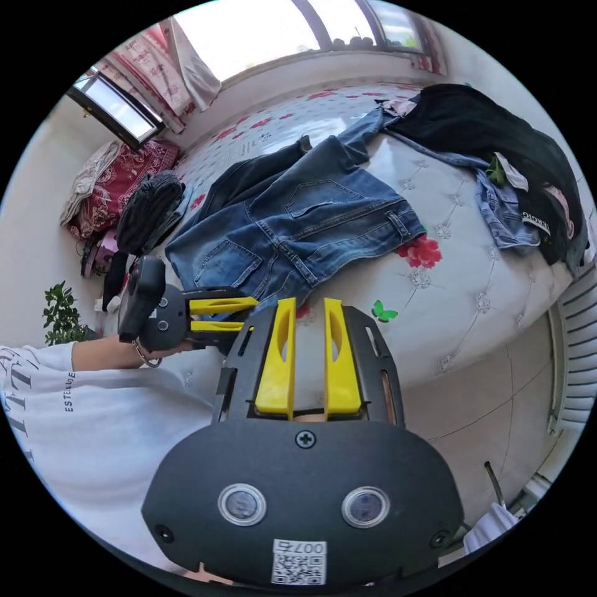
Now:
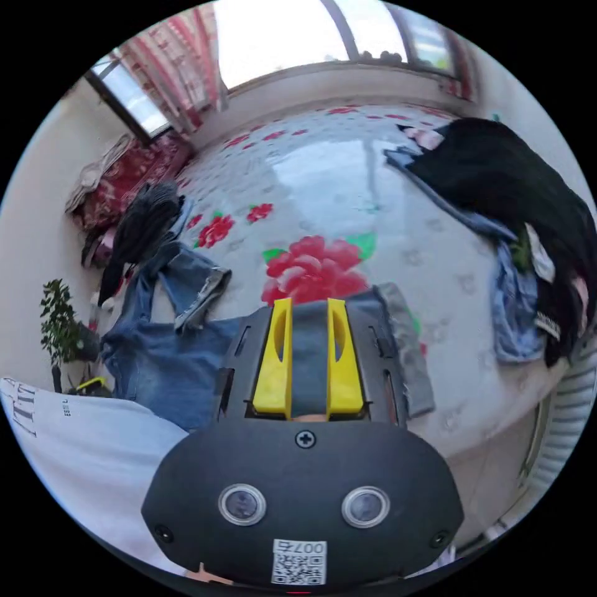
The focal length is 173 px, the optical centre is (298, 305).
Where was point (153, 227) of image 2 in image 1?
[159, 211]
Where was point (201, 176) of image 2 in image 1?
[195, 168]
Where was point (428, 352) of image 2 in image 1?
[439, 249]
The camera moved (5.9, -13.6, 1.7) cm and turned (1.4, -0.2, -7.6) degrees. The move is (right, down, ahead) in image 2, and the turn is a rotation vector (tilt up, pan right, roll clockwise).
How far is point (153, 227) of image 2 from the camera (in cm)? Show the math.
In image 1: (159, 211)
Lens distortion: too large to triangulate
Estimated depth ≈ 50.1 cm
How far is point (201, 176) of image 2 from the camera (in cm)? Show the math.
In image 1: (195, 168)
Lens distortion: too large to triangulate
Estimated depth ≈ 79.8 cm
